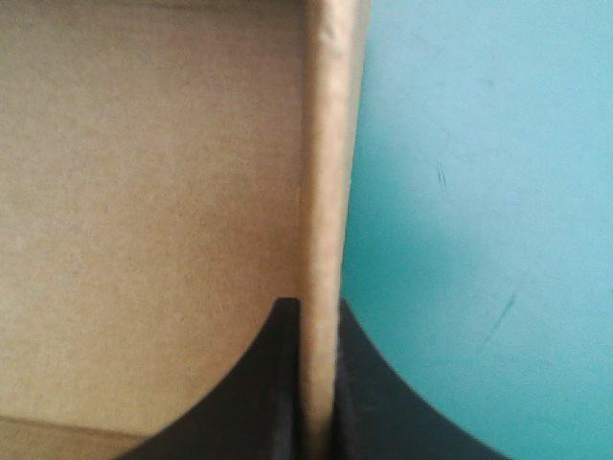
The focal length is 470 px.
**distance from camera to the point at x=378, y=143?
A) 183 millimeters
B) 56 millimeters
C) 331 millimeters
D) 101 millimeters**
A

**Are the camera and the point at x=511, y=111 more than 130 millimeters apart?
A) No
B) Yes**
B

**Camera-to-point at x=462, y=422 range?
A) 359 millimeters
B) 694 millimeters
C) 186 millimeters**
C

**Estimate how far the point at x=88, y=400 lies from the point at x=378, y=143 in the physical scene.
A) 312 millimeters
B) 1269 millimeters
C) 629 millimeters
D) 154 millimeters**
D

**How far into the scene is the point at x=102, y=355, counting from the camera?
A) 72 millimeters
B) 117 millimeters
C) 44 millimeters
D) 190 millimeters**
D

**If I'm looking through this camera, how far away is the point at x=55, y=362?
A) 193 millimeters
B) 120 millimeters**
A

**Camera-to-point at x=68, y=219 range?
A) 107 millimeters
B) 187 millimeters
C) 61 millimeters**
B

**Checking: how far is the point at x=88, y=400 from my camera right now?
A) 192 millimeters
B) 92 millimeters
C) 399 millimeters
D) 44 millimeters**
A

